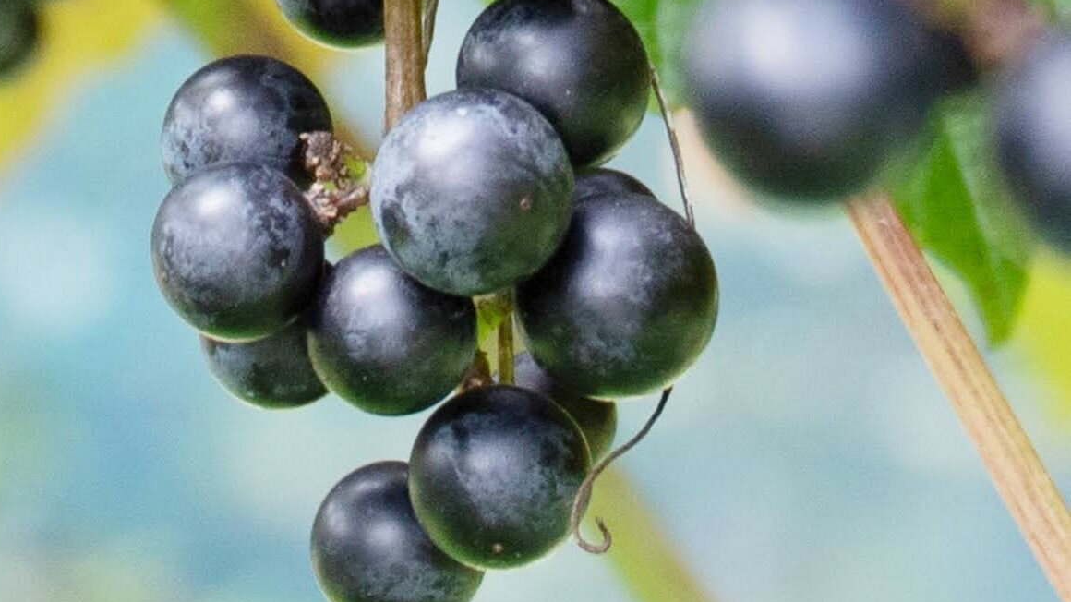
What's the distance to the round blue-black grape at x=808, y=78 from the camera position in cm?
Answer: 12.6
